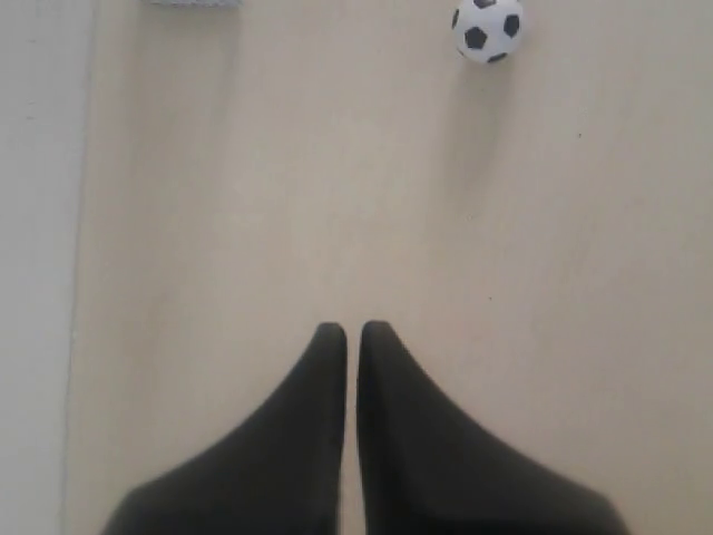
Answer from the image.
The soccer ball @ 487,29 is how far from the camera, in mm? 259mm
Give me the direct distance from the soccer ball @ 487,29 to pixel 114,502. Report lengths in mm. 466mm
Depth ordering question: pixel 690,149 in front of pixel 114,502 relative to the camera? yes
I need the depth offset of pixel 108,450 relative to pixel 279,357, please. Report lengths in mm. 93mm
At what distance from the camera does pixel 42,169 appear, in mm? 428mm
Does the gap between the lens and pixel 335,68 exceed 200mm? yes
Say the depth of pixel 672,97. Report lengths in mm. 256mm
